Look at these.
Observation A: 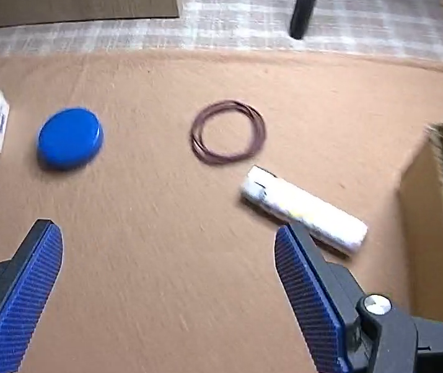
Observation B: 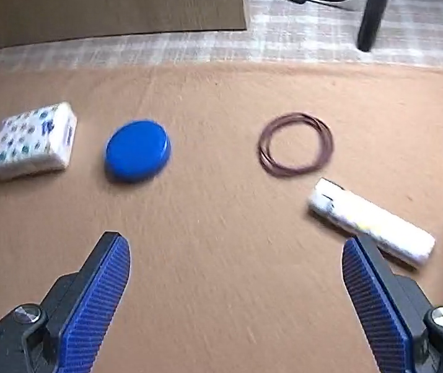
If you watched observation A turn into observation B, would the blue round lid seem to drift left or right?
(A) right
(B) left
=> (A) right
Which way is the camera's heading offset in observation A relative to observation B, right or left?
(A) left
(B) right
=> (B) right
